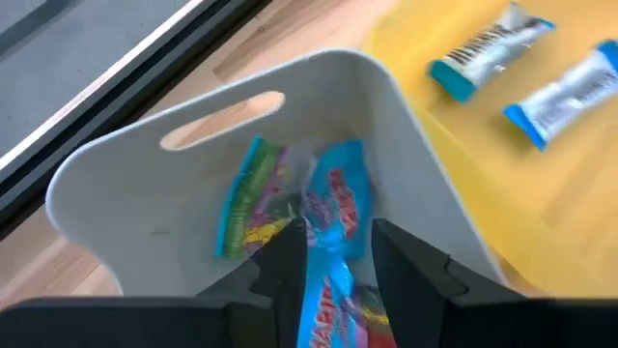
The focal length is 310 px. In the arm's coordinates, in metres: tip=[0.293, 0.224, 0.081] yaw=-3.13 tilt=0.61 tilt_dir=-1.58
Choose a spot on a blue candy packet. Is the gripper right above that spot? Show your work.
Blue candy packet: pixel (338, 197)
Where the gripper would land: (329, 241)
Offset right in the image ≈ 0.005 m
Offset up in the image ≈ 0.024 m
Image right, in the arm's axes = (cos(yaw), sin(yaw)) = (cos(-3.13), sin(-3.13)) = (-1.000, -0.012)
Image up, in the arm's axes = (-sin(yaw), cos(yaw)) = (0.012, -1.000)
Move = offset right · image right + offset up · image up = 0.005 · (-1.000, -0.012) + 0.024 · (0.012, -1.000) = (-0.005, -0.024) m
Goal = tip + move = (0.293, 0.224) + (-0.005, -0.024) = (0.288, 0.200) m
Distance to move = √((-0.005)² + (-0.024)²) = 0.025 m
Lined up (within 0.02 m)? 0.025 ≥ 0.02, so no
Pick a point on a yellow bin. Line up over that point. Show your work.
Yellow bin: pixel (539, 196)
Where the gripper would land: (329, 241)
Offset right in the image ≈ 0.135 m
Offset up in the image ≈ 0.028 m
Image right, in the arm's axes = (cos(yaw), sin(yaw)) = (cos(-3.13), sin(-3.13)) = (-1.000, -0.012)
Image up, in the arm's axes = (-sin(yaw), cos(yaw)) = (0.012, -1.000)
Move = offset right · image right + offset up · image up = 0.135 · (-1.000, -0.012) + 0.028 · (0.012, -1.000) = (-0.135, -0.030) m
Goal = tip + move = (0.293, 0.224) + (-0.135, -0.030) = (0.158, 0.194) m
Distance to move = √((-0.135)² + (-0.030)²) = 0.138 m
Lined up before the move (within 0.02 m)? 0.138 ≥ 0.02, so no
